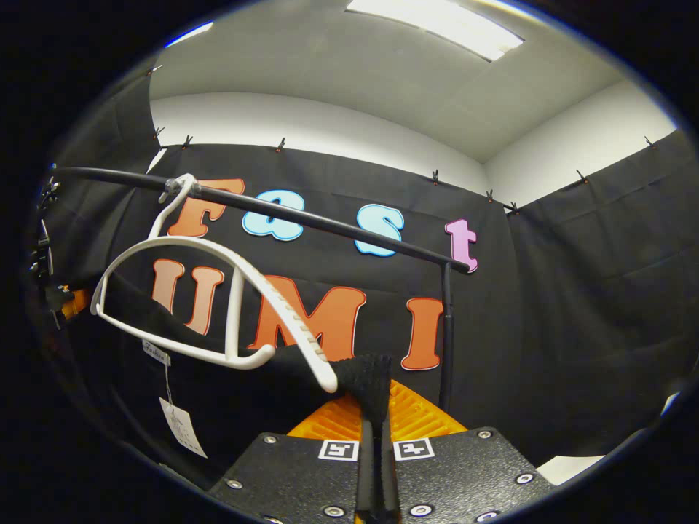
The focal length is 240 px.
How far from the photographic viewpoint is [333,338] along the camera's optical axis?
2.349ft

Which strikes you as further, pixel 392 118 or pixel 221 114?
pixel 392 118

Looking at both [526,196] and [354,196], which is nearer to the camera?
[354,196]

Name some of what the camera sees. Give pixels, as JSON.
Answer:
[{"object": "white hanger", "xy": [230, 306]}]

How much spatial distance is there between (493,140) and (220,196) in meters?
2.440

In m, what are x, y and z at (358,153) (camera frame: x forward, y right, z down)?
(1.532, 0.050, -0.897)

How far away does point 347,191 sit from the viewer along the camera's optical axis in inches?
36.00

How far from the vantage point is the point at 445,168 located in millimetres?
1725

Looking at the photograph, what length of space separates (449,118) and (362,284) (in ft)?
6.459

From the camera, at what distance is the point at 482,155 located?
1.878 meters

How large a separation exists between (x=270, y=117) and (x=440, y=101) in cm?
145.4

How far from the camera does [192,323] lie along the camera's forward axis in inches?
26.04

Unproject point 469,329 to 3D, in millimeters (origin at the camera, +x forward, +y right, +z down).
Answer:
(819, 479, 309)

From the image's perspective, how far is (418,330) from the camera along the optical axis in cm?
77.7

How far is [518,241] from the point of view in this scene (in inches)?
40.83

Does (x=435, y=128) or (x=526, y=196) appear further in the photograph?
(x=435, y=128)

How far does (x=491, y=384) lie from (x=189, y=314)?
4.117 feet

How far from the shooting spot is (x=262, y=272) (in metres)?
0.751
